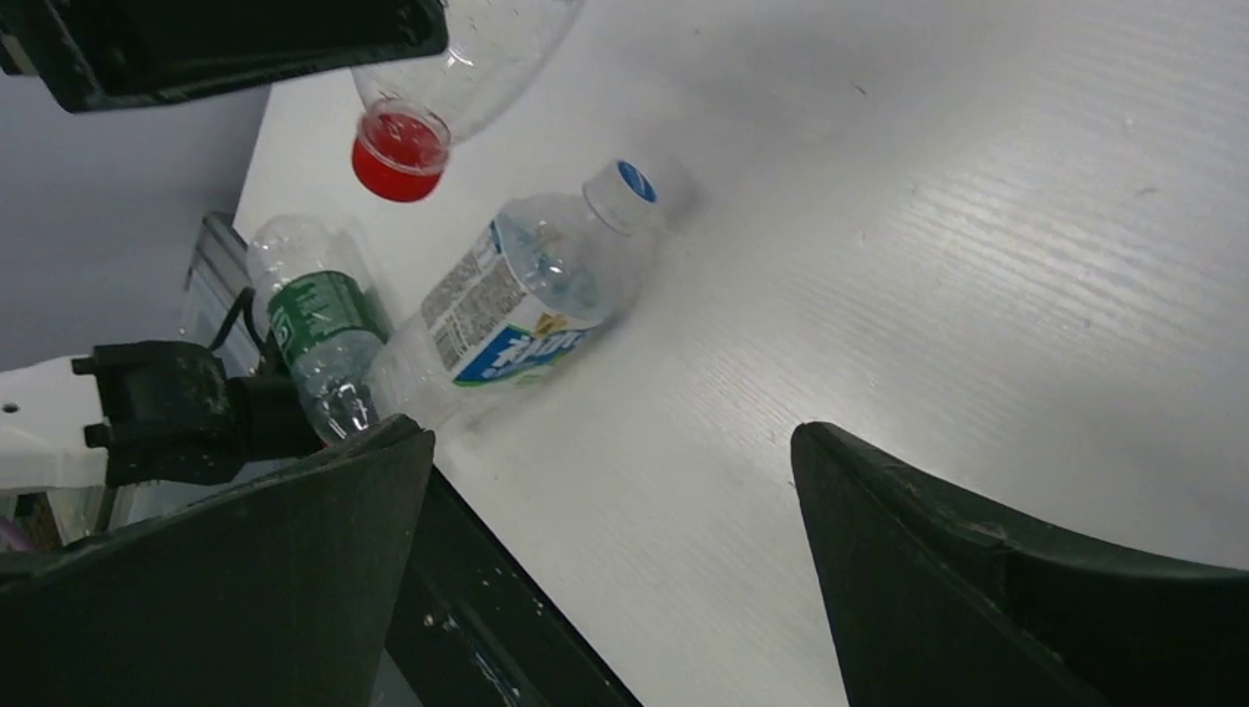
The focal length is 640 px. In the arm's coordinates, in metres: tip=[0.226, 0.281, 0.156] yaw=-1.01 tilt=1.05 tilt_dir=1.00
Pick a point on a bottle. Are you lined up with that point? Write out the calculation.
Bottle: pixel (305, 261)
Spot straight below the gripper: (823, 405)
Offset right in the picture: about -0.348 m
Offset up in the picture: about 0.087 m
Picture right, in the arm's axes = (cos(yaw), sin(yaw)) = (cos(-1.01), sin(-1.01)) = (0.532, -0.847)
Picture up, in the arm's axes = (-sin(yaw), cos(yaw)) = (0.847, 0.532)
Move = offset right * picture right + offset up * picture up = -0.348 * (0.532, -0.847) + 0.087 * (0.847, 0.532) = (-0.111, 0.341) m
Goal = tip + move = (0.226, 0.281) + (-0.111, 0.341) = (0.115, 0.622) m
Length of the move = sqrt((-0.111)^2 + 0.341^2) = 0.359 m
Lined up (within 0.02 m)? 0.359 >= 0.02, so no
